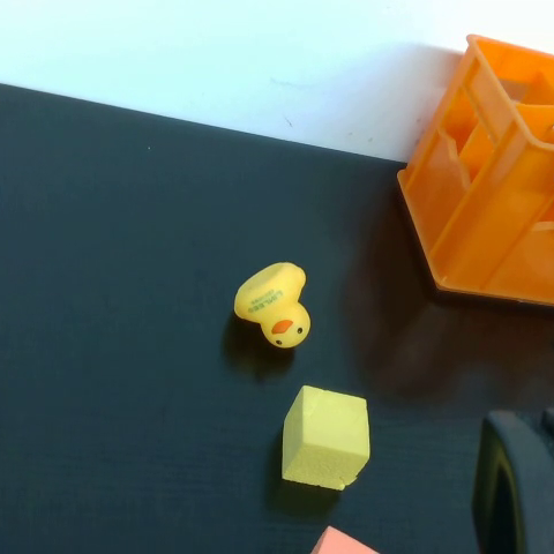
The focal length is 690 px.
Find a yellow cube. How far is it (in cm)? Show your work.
Position in the image: (327, 424)
Endpoints: (317, 484), (336, 393)
Apparent size = √((336 - 317)² + (484 - 393)²) = 93 px
Actual size ≈ 5.0 cm
Depth = focal length × actual size / apparent size = 690 × 5.0 / 93 = 37.1 cm
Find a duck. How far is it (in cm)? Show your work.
Position in the image: (268, 300)
Endpoints: (267, 267), (275, 345)
Apparent size = √((275 - 267)² + (345 - 267)²) = 78 px
Actual size ≈ 5.1 cm
Depth = focal length × actual size / apparent size = 690 × 5.1 / 78 = 45.1 cm
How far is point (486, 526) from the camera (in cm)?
10.5
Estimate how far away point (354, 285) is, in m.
0.511
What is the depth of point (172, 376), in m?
0.406
